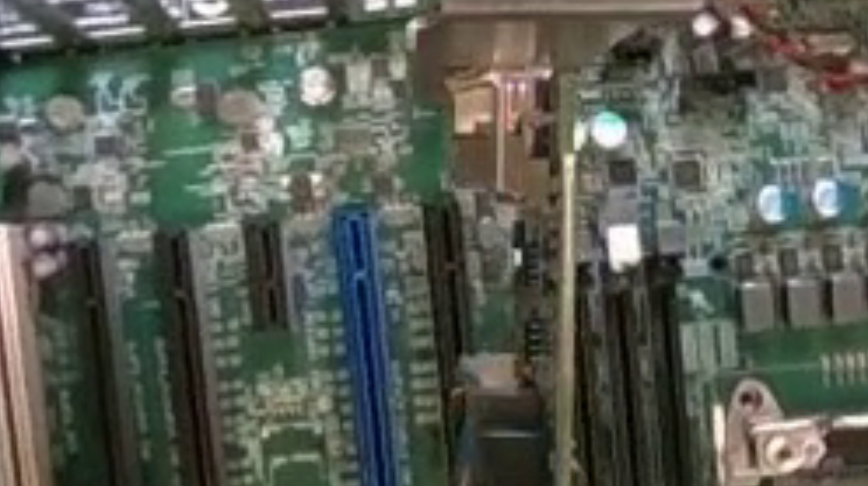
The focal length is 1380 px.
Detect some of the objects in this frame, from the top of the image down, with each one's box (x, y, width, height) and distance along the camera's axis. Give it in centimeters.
- black memory slot: [424, 196, 45, 217]; 30.8 cm
- black memory slot: [242, 217, 48, 115]; 31.3 cm

